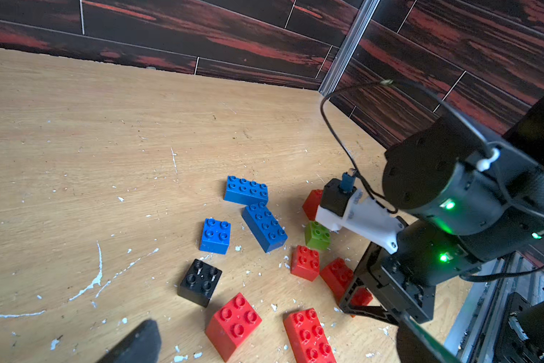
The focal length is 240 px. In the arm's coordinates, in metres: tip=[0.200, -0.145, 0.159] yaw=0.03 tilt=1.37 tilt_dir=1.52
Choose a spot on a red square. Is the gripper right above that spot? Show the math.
Red square: pixel (234, 324)
Going straight down, the gripper lands: below the picture
Gap right in the picture ≈ 0.013 m
Gap up in the picture ≈ 0.051 m
Picture right, in the arm's axes = (cos(yaw), sin(yaw)) = (cos(0.03), sin(0.03)) = (1.000, 0.030)
Picture up, in the arm's axes = (-sin(yaw), cos(yaw)) = (-0.030, 1.000)
Move = gap right × picture right + gap up × picture up = 0.013 × (1.000, 0.030) + 0.051 × (-0.030, 1.000) = (0.011, 0.051) m
Goal = tip + move = (0.200, -0.145) + (0.011, 0.051) = (0.211, -0.094) m
Distance to move = √(0.011² + 0.051²) = 0.052 m
Lined up (within 0.02 m)? 0.052 ≥ 0.02, so no
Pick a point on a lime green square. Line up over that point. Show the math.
Lime green square: pixel (317, 233)
Going straight down, the gripper lands: below the picture
Gap right in the picture ≈ 0.121 m
Gap up in the picture ≈ 0.186 m
Picture right, in the arm's axes = (cos(yaw), sin(yaw)) = (cos(0.03), sin(0.03)) = (1.000, 0.030)
Picture up, in the arm's axes = (-sin(yaw), cos(yaw)) = (-0.030, 1.000)
Move = gap right × picture right + gap up × picture up = 0.121 × (1.000, 0.030) + 0.186 × (-0.030, 1.000) = (0.115, 0.190) m
Goal = tip + move = (0.200, -0.145) + (0.115, 0.190) = (0.315, 0.045) m
Distance to move = √(0.115² + 0.190²) = 0.222 m
Already lined up (within 0.02 m)? 0.222 ≥ 0.02, so no
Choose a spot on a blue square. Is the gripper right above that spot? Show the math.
Blue square: pixel (215, 235)
Going straight down, the gripper lands: below the picture
Gap right in the picture ≈ -0.016 m
Gap up in the picture ≈ 0.145 m
Picture right, in the arm's axes = (cos(yaw), sin(yaw)) = (cos(0.03), sin(0.03)) = (1.000, 0.030)
Picture up, in the arm's axes = (-sin(yaw), cos(yaw)) = (-0.030, 1.000)
Move = gap right × picture right + gap up × picture up = -0.016 × (1.000, 0.030) + 0.145 × (-0.030, 1.000) = (-0.020, 0.145) m
Goal = tip + move = (0.200, -0.145) + (-0.020, 0.145) = (0.180, 0.000) m
Distance to move = √((-0.020)² + 0.145²) = 0.146 m
Lined up (within 0.02 m)? 0.146 ≥ 0.02, so no
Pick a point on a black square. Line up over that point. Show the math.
Black square: pixel (199, 281)
Going straight down, the gripper lands: below the picture
Gap right in the picture ≈ -0.022 m
Gap up in the picture ≈ 0.090 m
Picture right, in the arm's axes = (cos(yaw), sin(yaw)) = (cos(0.03), sin(0.03)) = (1.000, 0.030)
Picture up, in the arm's axes = (-sin(yaw), cos(yaw)) = (-0.030, 1.000)
Move = gap right × picture right + gap up × picture up = -0.022 × (1.000, 0.030) + 0.090 × (-0.030, 1.000) = (-0.025, 0.089) m
Goal = tip + move = (0.200, -0.145) + (-0.025, 0.089) = (0.175, -0.056) m
Distance to move = √((-0.025)² + 0.089²) = 0.092 m
Already lined up (within 0.02 m)? 0.092 ≥ 0.02, so no
